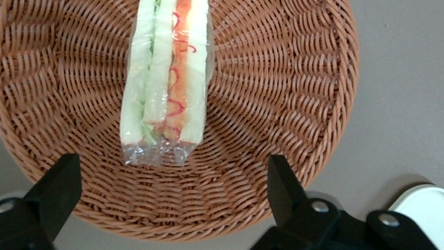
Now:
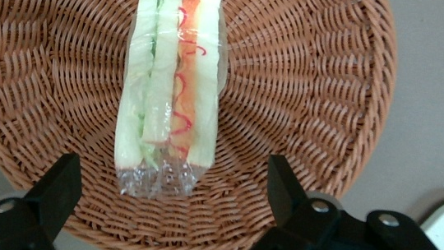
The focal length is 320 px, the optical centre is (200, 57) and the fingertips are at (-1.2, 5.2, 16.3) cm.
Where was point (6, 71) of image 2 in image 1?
[18, 69]
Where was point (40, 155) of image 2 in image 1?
[47, 145]
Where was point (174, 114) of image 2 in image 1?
[169, 100]
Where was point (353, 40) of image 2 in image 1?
[323, 42]
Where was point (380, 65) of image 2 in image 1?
[345, 63]
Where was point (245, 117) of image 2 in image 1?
[231, 110]
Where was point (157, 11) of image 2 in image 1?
[154, 15]
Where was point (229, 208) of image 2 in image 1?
[217, 192]
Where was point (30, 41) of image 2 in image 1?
[40, 42]
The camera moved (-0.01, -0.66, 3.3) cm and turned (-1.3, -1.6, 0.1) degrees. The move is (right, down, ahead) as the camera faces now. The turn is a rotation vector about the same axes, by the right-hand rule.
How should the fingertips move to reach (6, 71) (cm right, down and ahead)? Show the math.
In image 1: (18, 69)
Lens distortion: small
Corrected for the turn = (18, 69) rotated by (1.3, 1.6, -0.1) degrees = (30, 62)
Shift in x = 30 - 6 = 24 px
Pixels from centre = 30 - 200 = -170 px
Depth = (focal length × move right - pixels from centre × move ahead) / shift = (320 × (-0.01) - (-170) × 3.3) / 24 = (-3.2 - (-561)) / 24 = 557.8 / 24 = 23.2 cm
Right of the camera = (x - centre x) × depth / focal length = (6 - 200) × 23.2 / 320 = -14.1 cm
Down from the camera = (y - centre y) × depth / focal length = (71 - 57) × 23.2 / 320 = 1.0 cm
From the fingertips = (right, down, depth) - fingertips = (-14.1, 1.0, 23.2) - (-1.2, 5.2, 16.3) = (-12.9, -4.2, 6.9) cm
Is that point where the fingertips would close? no
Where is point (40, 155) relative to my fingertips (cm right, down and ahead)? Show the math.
In image 1: (47, 145)
Lens distortion: small
Corrected for the turn = (47, 145) rotated by (1.3, 1.6, -0.1) degrees = (59, 136)
Shift in x = 59 - 40 = 19 px
Pixels from centre = 59 - 200 = -141 px
Depth = (focal length × move right - pixels from centre × move ahead) / shift = (320 × (-0.01) - (-141) × 3.3) / 19 = (-3.2 - (-465.3)) / 19 = 462.1 / 19 = 24.3 cm
Right of the camera = (x - centre x) × depth / focal length = (40 - 200) × 24.3 / 320 = -12.2 cm
Down from the camera = (y - centre y) × depth / focal length = (155 - 57) × 24.3 / 320 = 7.4 cm
From the fingertips = (right, down, depth) - fingertips = (-12.2, 7.4, 24.3) - (-1.2, 5.2, 16.3) = (-11.0, 2.2, 8.0) cm
Is that point where the fingertips would close? no
